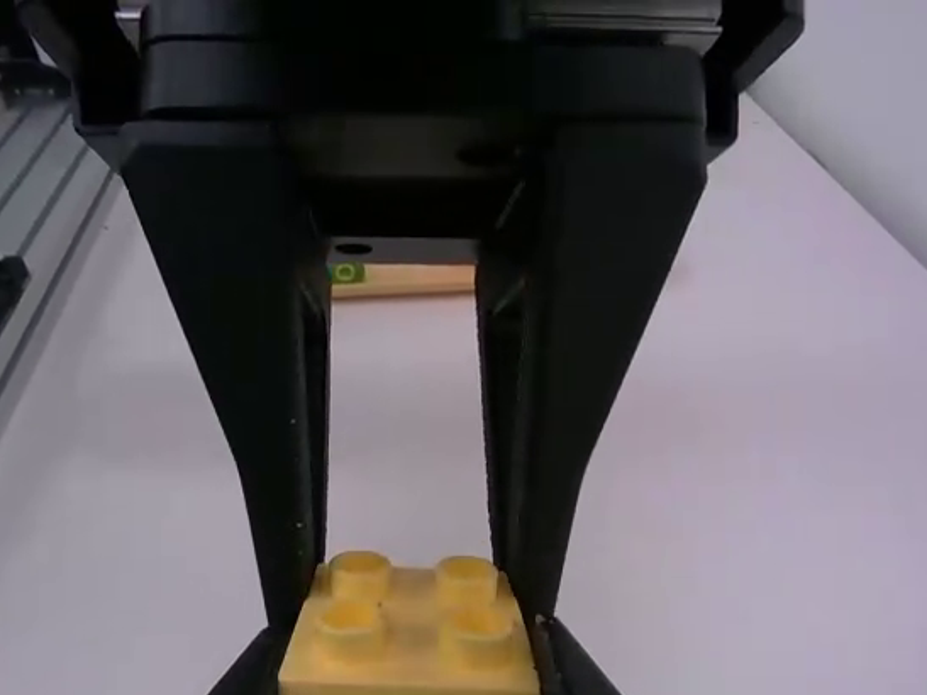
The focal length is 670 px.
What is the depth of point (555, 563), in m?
0.098
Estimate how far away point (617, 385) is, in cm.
9.0
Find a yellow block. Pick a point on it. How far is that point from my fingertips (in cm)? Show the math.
Where the fingertips would meet: at (406, 658), depth ≈ 9.5 cm
Yellow block: at (409, 685), depth ≈ 7.4 cm
Ahead = object depth - fingertip depth = 7.4 - 9.5 = -2.1 cm
Right of the fingertips ≈ 0.0 cm
Down from the fingertips ≈ -0.5 cm
Straight-line distance = √(ahead² + right² + down²) = √((-2.1)² + 0.0² + (-0.5)²) = 2.2 cm
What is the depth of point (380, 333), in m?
0.464
